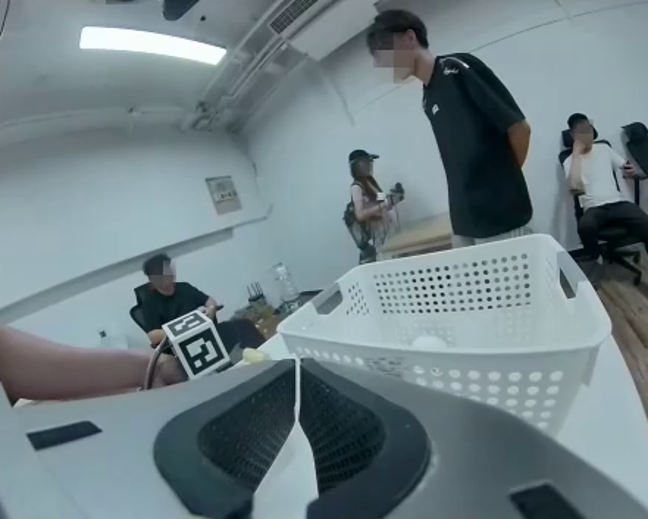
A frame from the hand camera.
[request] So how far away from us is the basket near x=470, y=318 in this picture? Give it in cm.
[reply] around 37.2 cm
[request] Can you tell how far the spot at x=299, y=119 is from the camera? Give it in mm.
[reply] around 2682 mm
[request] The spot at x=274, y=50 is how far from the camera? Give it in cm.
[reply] around 191.4 cm
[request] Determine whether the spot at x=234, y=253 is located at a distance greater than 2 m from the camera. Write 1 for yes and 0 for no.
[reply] 1
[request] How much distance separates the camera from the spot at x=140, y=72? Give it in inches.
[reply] around 57.5 in
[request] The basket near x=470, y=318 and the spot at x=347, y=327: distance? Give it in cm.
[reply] around 22.9 cm
